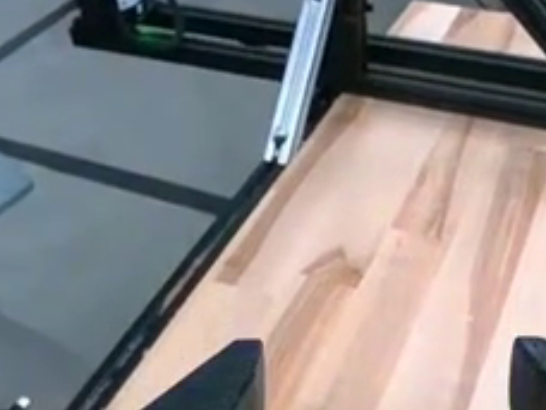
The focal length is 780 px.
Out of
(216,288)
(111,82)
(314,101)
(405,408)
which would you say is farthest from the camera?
(111,82)

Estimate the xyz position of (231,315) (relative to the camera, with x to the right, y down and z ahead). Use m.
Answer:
(-0.025, 0.069, 0.492)

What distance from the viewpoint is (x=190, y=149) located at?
2.15 metres

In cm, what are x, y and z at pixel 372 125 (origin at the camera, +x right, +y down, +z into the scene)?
(8.3, -6.4, 64.4)

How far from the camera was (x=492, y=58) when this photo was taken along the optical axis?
677mm

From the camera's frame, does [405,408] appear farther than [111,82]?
No

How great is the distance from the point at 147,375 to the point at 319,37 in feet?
1.02

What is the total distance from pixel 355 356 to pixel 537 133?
271 mm

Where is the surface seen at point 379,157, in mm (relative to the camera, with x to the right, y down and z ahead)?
(84, -37, 609)

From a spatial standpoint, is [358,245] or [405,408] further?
[358,245]

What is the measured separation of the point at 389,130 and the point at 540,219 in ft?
0.51

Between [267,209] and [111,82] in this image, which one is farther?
[111,82]

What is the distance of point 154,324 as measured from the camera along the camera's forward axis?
0.49 metres

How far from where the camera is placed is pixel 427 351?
451 millimetres

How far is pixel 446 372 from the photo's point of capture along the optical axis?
0.44 metres

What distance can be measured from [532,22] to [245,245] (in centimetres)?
26.8

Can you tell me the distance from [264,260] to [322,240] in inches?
1.67

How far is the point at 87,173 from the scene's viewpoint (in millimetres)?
2099

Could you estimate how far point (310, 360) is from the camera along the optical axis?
45.6 centimetres

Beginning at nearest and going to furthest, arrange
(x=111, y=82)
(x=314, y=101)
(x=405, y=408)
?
(x=405, y=408) < (x=314, y=101) < (x=111, y=82)

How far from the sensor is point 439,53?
0.69 meters

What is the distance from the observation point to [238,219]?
566 millimetres

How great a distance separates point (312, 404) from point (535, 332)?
141 mm
